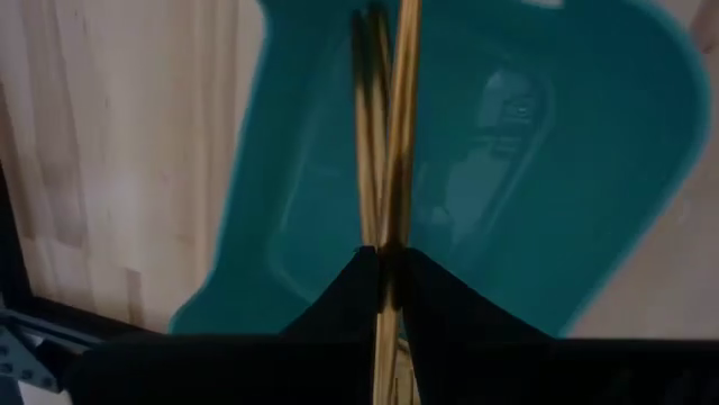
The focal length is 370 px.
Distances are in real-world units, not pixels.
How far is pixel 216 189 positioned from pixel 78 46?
0.11 meters

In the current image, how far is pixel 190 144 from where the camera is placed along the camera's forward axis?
8.59 inches

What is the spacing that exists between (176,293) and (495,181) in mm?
232

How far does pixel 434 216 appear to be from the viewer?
201 mm

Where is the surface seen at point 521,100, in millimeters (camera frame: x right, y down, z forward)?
(76, -50, 172)

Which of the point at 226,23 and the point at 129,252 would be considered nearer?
the point at 226,23

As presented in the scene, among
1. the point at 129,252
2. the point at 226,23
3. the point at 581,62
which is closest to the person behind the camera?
the point at 581,62

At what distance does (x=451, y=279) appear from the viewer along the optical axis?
0.08 m

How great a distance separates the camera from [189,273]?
0.26 meters

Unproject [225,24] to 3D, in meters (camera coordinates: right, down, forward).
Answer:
(-0.071, -0.095, 0.188)

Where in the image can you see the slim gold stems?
[388, 241]

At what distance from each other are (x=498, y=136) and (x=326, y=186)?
0.10 meters

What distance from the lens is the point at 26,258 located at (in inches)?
11.15

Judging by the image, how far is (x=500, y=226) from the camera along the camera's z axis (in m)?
0.20

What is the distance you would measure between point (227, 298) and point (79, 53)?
0.17 m

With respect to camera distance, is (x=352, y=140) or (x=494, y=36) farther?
(x=352, y=140)

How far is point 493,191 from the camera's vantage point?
0.19 meters

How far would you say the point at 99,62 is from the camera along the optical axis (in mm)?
210
